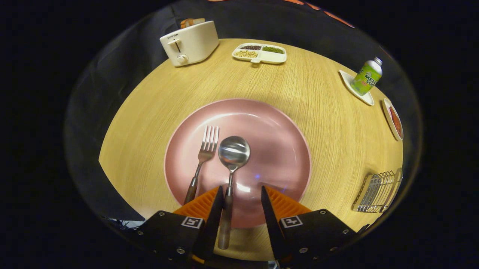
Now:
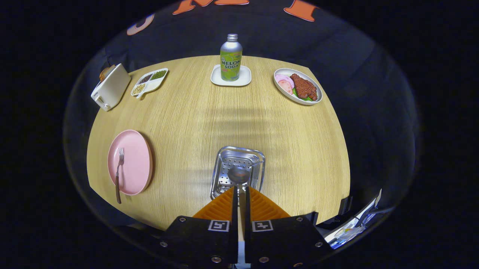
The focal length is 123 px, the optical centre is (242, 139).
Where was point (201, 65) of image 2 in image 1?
[322, 63]
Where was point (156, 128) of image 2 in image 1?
[300, 114]
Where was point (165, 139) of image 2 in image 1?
[315, 138]
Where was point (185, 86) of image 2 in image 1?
[321, 78]
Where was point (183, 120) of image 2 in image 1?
[335, 120]
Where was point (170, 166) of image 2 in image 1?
[319, 182]
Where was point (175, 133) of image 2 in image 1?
[329, 134]
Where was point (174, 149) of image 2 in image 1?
[328, 157]
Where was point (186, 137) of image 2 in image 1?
[342, 145]
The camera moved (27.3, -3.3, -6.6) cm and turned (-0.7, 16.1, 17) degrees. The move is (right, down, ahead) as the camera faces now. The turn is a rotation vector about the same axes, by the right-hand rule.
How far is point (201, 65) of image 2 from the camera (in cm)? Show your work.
Match in image 1: (322, 63)
Lens distortion: too large to triangulate
Depth: about 40.9 cm
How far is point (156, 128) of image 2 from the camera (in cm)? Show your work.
Match in image 1: (300, 114)
Lens distortion: too large to triangulate
Depth: about 29.1 cm
